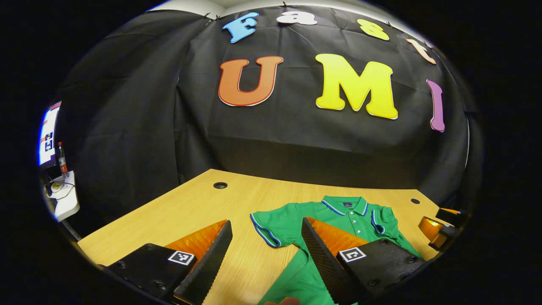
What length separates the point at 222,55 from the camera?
45.8cm

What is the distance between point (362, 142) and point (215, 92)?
64.8 centimetres

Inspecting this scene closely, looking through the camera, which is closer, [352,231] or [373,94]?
[352,231]

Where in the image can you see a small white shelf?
(63, 199)

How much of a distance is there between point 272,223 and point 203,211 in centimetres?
18.3

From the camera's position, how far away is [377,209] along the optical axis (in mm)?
307

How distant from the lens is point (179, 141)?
0.58 meters

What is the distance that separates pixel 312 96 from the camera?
1.426ft

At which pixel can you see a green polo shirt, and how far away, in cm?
[338, 220], 28.7 cm

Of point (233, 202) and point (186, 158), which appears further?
point (186, 158)

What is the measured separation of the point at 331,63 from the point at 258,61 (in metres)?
0.30

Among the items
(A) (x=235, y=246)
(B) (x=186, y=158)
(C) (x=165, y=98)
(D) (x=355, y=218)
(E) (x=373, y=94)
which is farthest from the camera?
(B) (x=186, y=158)

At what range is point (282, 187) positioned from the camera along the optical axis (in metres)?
0.49

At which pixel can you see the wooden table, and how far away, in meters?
[169, 212], 0.253 meters

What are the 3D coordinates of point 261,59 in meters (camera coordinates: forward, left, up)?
(0.435, 0.035, 0.448)

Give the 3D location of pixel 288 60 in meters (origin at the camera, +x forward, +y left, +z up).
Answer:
(0.416, -0.074, 0.422)

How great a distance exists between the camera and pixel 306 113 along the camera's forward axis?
45.4cm

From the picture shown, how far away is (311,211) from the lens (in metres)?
0.34

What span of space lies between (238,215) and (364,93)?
2.058 feet

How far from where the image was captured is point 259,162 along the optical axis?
0.54 meters
